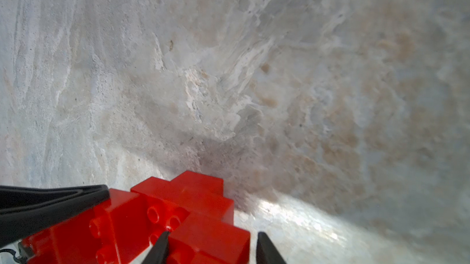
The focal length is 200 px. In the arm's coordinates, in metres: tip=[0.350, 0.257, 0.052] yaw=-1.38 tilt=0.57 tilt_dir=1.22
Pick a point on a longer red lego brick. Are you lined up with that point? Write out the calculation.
Longer red lego brick: pixel (205, 235)
Spot straight below the gripper: (248, 203)
Offset right in the picture: about 0.000 m
Offset up in the picture: about 0.011 m, ignoring height (the point only appears below the landing spot because of the viewpoint)
Picture right, in the arm's axes = (cos(yaw), sin(yaw)) = (cos(-1.38), sin(-1.38)) = (0.190, -0.982)
Picture up, in the arm's axes = (-sin(yaw), cos(yaw)) = (0.982, 0.190)
Move = offset right * picture right + offset up * picture up = 0.000 * (0.190, -0.982) + 0.011 * (0.982, 0.190) = (0.011, 0.002) m
Goal = tip + move = (0.350, 0.257) + (0.011, 0.002) = (0.361, 0.259) m
Distance to move = sqrt(0.011^2 + 0.002^2) = 0.011 m
Lined up (within 0.02 m)? 0.011 < 0.02, so yes
